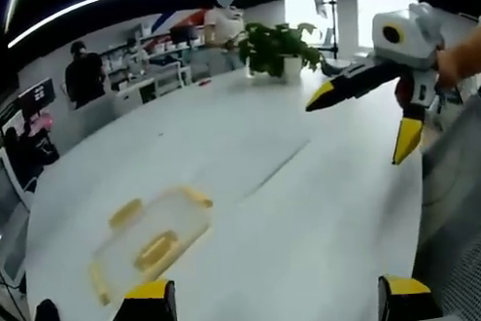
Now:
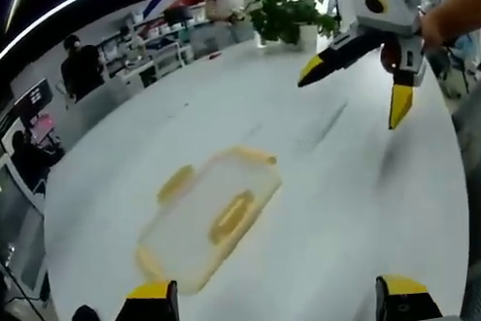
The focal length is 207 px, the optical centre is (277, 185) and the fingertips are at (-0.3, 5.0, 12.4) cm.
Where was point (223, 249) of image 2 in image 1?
[148, 277]
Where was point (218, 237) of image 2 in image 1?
[143, 266]
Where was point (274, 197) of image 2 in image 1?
[200, 238]
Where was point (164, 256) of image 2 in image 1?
[110, 274]
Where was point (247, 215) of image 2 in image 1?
[170, 251]
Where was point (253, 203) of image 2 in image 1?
[176, 242]
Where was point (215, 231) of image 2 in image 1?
[140, 261]
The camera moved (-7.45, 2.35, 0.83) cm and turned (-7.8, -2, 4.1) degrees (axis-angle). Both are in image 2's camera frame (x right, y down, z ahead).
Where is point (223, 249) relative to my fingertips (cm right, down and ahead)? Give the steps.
Match in image 1: (148, 277)
Lens distortion: too large to triangulate
Depth ≈ 18.0 cm
Right of the camera ≈ -4.9 cm
Down from the camera ≈ 5.9 cm
Offset = (right, down, depth) - fingertips = (-4.9, 5.9, 18.0) - (-0.3, 5.0, 12.4) = (-4.6, 0.9, 5.6) cm
Is that point where the fingertips would close? no
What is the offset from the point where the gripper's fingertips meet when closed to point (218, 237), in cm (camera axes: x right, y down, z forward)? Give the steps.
Match in image 1: (143, 266)
Lens distortion: too large to triangulate
Depth ≈ 17.3 cm
Right of the camera ≈ -5.2 cm
Down from the camera ≈ 4.6 cm
Offset = (right, down, depth) - fingertips = (-5.2, 4.6, 17.3) - (-0.3, 5.0, 12.4) = (-4.9, -0.4, 4.9) cm
Is that point where the fingertips would close? no
